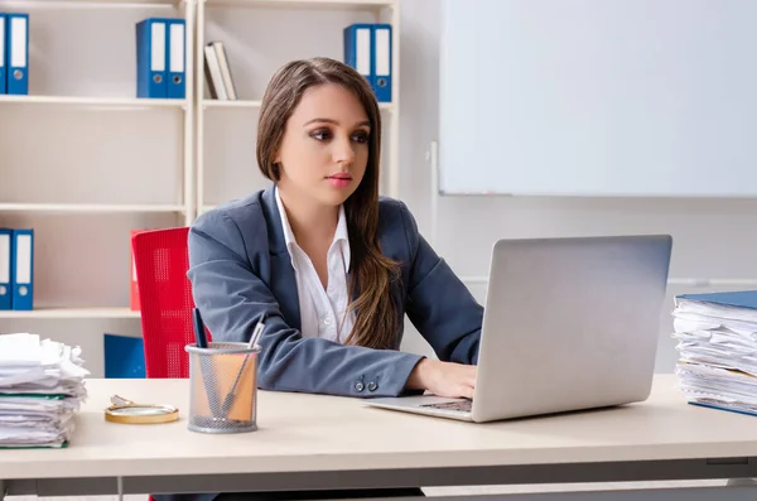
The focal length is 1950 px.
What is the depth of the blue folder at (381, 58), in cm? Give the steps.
Edges: (382, 23), (382, 102)
True size across the view ≈ 27.0 cm
Size in the image = 102 − 23 = 79 px
Depth = focal length × true size / size in the image = 1950 × 27.0 / 79 = 666.5 cm
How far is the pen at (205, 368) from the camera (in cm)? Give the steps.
Edges: (196, 307), (213, 413)
True size across the view ≈ 20.0 cm
Size in the image = √((213 − 196)² + (413 − 307)²) = 107 px
Depth = focal length × true size / size in the image = 1950 × 20.0 / 107 = 364.5 cm
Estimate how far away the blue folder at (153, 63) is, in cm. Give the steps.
Edges: (151, 18), (151, 97)
True size across the view ≈ 26.6 cm
Size in the image = 97 − 18 = 79 px
Depth = focal length × true size / size in the image = 1950 × 26.6 / 79 = 656.6 cm
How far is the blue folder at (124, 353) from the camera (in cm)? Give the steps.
Edges: (124, 335), (124, 378)
True size across the view ≈ 14.6 cm
Size in the image = 378 − 335 = 43 px
Depth = focal length × true size / size in the image = 1950 × 14.6 / 43 = 662.1 cm
